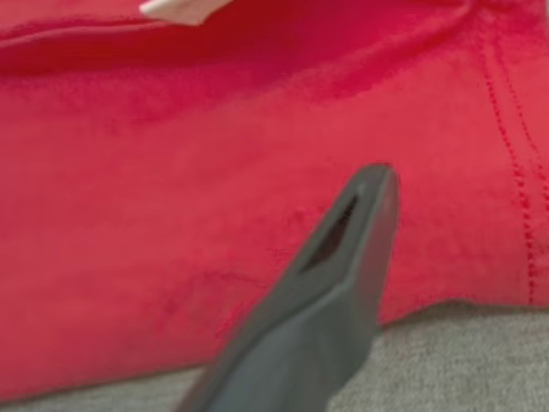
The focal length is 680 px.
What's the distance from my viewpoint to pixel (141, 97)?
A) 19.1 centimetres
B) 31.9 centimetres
A)
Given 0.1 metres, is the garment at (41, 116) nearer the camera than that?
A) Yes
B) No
B)
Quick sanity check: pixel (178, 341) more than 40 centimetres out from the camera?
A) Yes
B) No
B)
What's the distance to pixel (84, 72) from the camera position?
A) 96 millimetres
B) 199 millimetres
B)
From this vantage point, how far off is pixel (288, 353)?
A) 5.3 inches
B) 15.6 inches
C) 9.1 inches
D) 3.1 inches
D)
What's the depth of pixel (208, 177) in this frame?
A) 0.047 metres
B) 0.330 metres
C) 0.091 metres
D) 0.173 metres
D)
